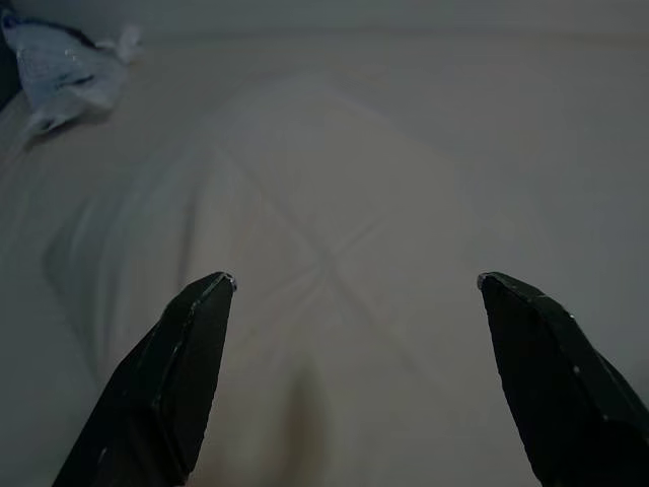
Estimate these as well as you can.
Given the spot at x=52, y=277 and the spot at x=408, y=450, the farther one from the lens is the spot at x=52, y=277.
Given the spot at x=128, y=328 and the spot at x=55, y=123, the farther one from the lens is the spot at x=55, y=123.
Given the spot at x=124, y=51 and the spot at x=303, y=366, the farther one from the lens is the spot at x=124, y=51.
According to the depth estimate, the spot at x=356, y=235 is 293 millimetres from the camera.
